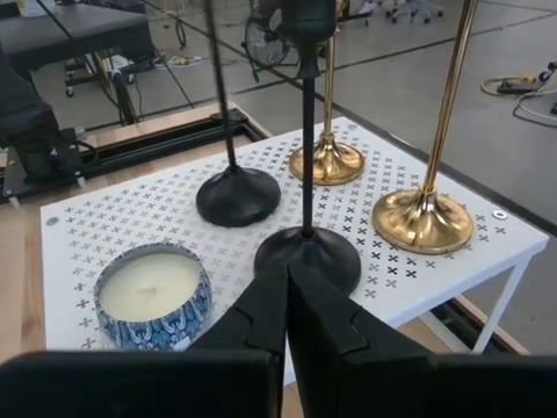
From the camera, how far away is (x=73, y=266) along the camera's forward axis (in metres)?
0.25

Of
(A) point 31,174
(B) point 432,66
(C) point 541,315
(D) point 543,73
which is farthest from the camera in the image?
(B) point 432,66

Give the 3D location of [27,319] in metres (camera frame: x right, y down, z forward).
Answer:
(-0.281, 0.124, 0.400)

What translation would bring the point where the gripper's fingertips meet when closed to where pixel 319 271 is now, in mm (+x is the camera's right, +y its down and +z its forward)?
(22, 18, 117)

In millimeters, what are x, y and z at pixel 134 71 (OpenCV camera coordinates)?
(-1318, -1253, 3357)

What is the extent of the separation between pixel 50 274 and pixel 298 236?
17.2cm

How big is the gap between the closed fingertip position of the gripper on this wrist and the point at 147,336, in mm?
102

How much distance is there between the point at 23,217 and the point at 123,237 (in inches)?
14.95

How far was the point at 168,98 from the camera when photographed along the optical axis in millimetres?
2980

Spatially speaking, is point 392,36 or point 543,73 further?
point 392,36

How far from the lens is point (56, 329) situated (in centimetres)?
21.4

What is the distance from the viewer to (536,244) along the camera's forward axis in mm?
265

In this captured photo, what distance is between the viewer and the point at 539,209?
1825mm

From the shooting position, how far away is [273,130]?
2.49m

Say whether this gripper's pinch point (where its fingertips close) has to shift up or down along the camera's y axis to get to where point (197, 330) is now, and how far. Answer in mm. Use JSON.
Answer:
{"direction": "down", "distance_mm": 44}

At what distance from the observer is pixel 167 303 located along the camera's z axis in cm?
18.6

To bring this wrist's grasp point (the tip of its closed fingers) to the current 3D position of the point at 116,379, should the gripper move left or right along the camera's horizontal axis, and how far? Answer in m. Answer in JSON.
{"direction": "left", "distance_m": 0.017}

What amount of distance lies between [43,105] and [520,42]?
4.13 m

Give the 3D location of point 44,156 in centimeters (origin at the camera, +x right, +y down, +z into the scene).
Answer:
(-38.2, -8.6, 58.9)

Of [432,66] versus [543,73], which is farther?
[432,66]

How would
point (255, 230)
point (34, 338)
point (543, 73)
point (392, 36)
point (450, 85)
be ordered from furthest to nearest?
point (392, 36)
point (543, 73)
point (34, 338)
point (255, 230)
point (450, 85)

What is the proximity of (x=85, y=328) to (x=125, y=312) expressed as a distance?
0.179 ft

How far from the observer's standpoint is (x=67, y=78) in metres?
3.34

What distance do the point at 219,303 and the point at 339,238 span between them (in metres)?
0.09

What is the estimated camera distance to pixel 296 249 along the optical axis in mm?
232

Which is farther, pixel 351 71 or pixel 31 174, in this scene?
pixel 351 71

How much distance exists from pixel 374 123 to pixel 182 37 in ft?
8.24
